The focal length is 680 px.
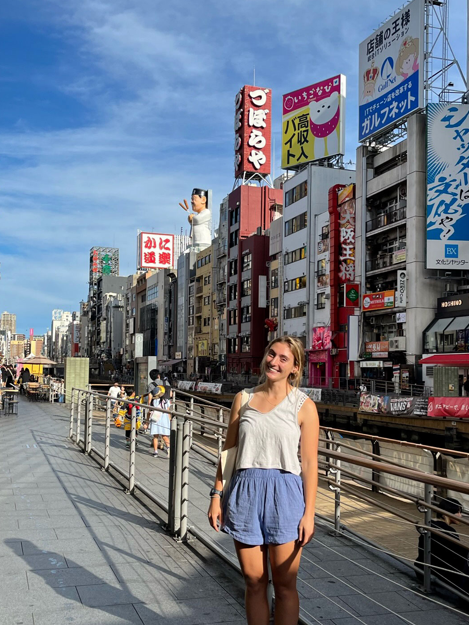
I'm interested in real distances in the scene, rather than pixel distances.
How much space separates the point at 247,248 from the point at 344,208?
18391 mm

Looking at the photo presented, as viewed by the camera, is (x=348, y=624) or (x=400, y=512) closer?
(x=348, y=624)

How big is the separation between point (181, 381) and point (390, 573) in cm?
5920

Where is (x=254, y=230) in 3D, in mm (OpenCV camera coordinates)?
(2002, -8112, 67635)

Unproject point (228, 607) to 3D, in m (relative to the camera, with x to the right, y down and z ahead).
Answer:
(-0.04, 1.84, 4.14)

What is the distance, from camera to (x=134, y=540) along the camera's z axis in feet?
18.8

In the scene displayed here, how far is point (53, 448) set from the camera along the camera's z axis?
1232 cm

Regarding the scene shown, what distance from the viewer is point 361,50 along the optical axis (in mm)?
45685

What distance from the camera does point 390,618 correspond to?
408 centimetres

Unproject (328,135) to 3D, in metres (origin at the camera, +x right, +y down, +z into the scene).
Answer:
(7.47, -13.96, 54.31)

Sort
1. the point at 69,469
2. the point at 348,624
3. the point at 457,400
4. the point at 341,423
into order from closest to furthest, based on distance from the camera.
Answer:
1. the point at 348,624
2. the point at 69,469
3. the point at 457,400
4. the point at 341,423

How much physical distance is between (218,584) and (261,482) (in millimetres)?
1985

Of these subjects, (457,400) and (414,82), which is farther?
(414,82)

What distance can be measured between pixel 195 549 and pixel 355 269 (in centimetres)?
4230

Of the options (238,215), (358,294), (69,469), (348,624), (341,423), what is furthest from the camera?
(238,215)

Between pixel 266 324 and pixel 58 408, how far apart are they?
32.2 meters

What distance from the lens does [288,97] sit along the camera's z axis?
5635 cm

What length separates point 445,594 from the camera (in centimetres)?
464

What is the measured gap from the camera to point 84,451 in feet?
39.4

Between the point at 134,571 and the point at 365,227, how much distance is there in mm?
42220

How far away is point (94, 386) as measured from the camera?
38.9 metres

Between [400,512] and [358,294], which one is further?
[358,294]

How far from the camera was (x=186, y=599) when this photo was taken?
426 centimetres
